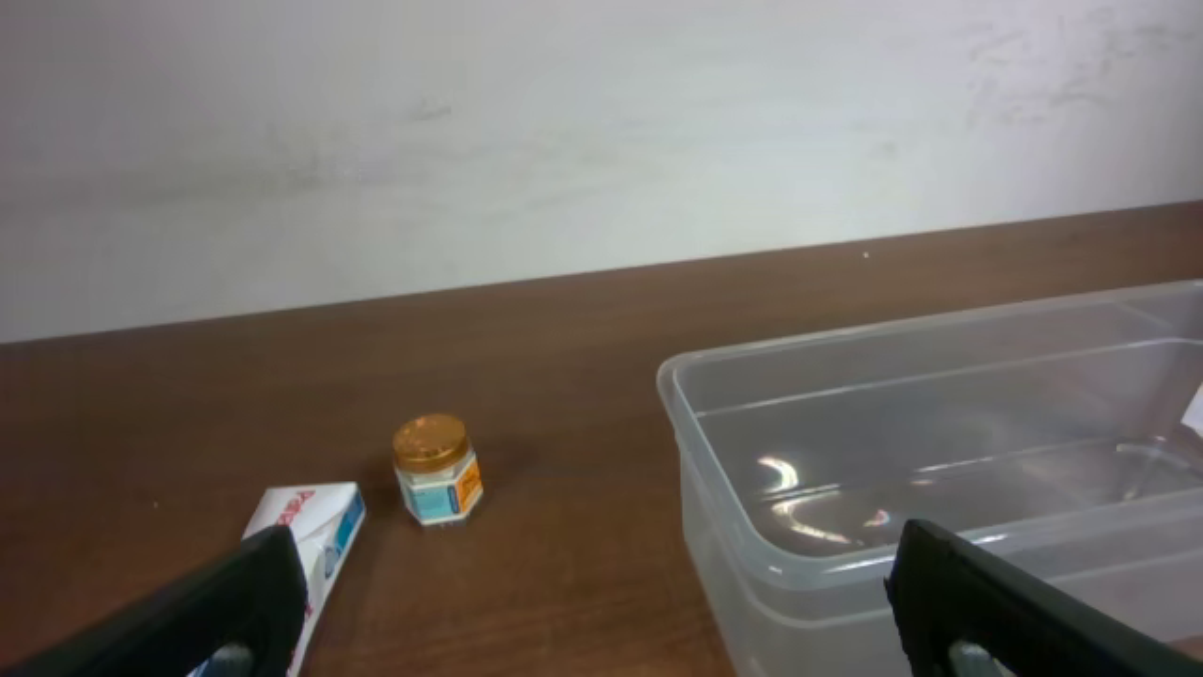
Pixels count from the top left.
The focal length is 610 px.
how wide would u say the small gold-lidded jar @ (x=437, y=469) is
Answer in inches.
1.6
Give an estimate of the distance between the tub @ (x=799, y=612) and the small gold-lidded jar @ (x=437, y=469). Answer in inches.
7.6
